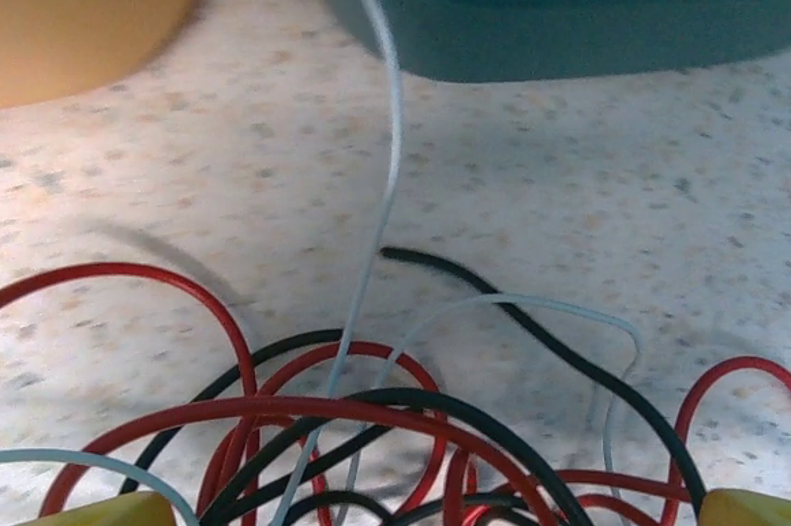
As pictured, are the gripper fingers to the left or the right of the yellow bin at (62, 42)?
right
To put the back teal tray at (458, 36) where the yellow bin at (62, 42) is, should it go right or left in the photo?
left
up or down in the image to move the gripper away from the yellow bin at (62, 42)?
down
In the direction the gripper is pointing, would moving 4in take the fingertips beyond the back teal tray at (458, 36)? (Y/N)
Y
